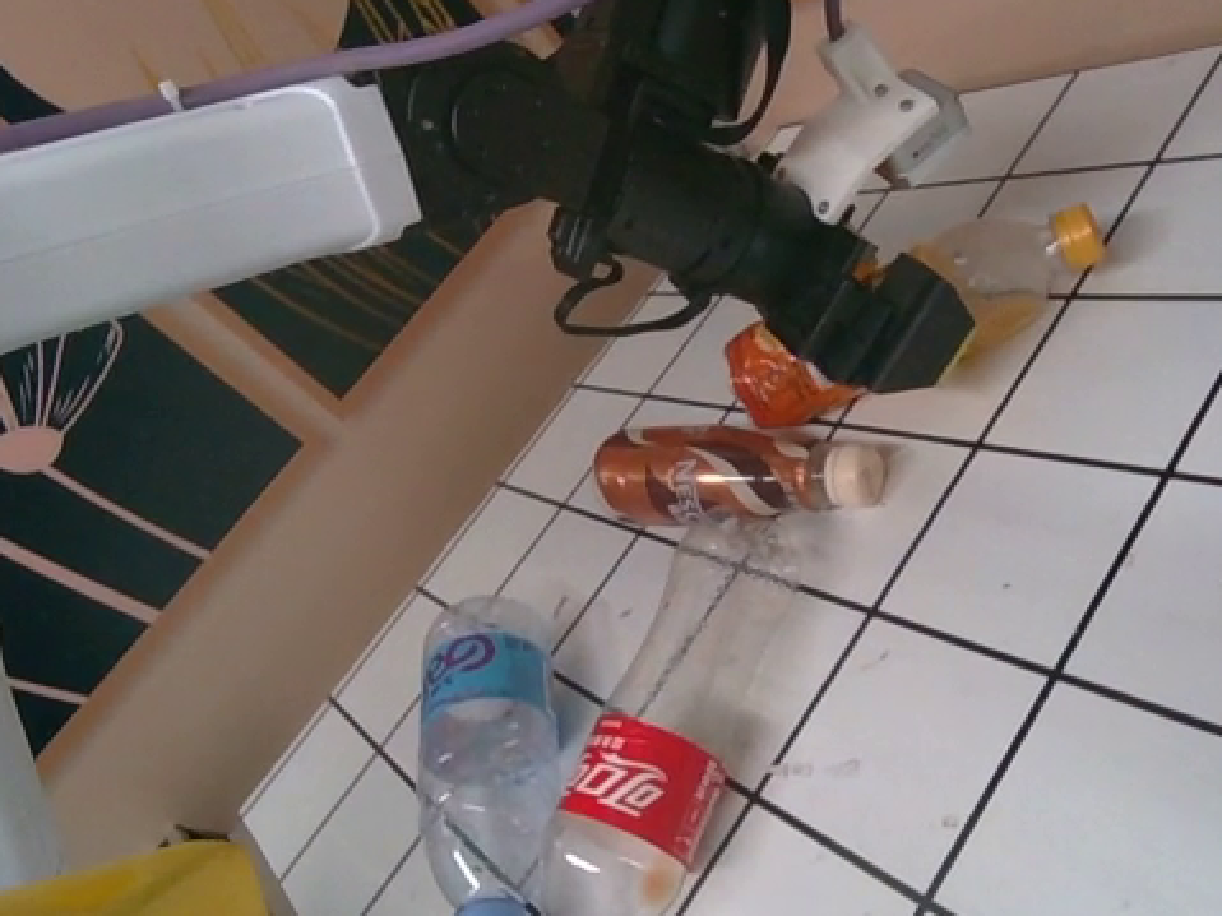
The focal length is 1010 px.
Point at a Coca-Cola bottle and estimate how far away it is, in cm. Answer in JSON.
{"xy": [636, 807], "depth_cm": 40.7}
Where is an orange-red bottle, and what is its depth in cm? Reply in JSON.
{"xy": [659, 475], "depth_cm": 54.2}
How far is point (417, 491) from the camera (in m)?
0.822
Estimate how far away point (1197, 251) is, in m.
0.486
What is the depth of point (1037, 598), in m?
0.418
